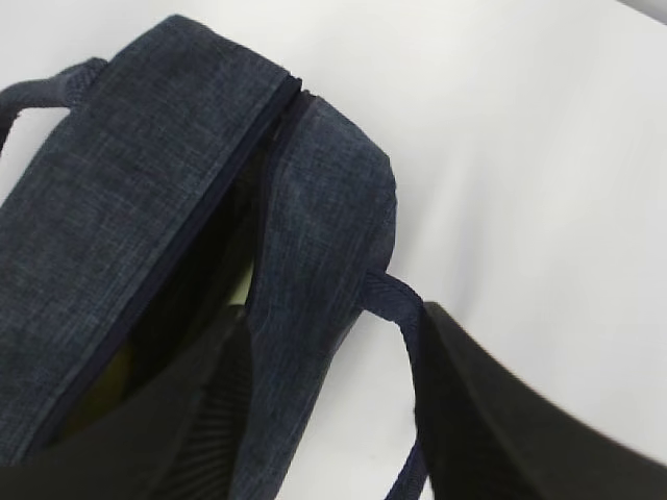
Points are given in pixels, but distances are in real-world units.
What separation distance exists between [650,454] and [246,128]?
38.0 cm

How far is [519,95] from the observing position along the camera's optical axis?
1.213 ft

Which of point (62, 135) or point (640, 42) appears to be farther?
point (640, 42)

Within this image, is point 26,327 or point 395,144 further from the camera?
point 395,144

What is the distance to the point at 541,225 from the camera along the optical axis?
368 millimetres

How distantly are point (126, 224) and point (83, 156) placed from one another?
2.3cm

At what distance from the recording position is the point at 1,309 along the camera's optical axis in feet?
0.51

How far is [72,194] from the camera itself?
15.3cm

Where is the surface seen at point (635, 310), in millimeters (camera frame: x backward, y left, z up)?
(-372, -216, -57)

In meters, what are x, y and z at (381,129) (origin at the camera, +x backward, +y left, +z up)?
(-0.361, -0.033, 0.072)

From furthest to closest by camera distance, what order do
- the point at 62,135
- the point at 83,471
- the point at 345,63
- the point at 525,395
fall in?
the point at 345,63, the point at 62,135, the point at 525,395, the point at 83,471

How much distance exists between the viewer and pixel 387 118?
0.36 meters

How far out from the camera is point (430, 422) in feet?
0.34

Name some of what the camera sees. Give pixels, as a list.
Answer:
- slit (116, 369)

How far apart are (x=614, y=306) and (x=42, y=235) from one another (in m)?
0.36

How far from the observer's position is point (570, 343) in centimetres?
36.8

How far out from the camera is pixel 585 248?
371mm

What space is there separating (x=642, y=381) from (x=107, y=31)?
0.45m
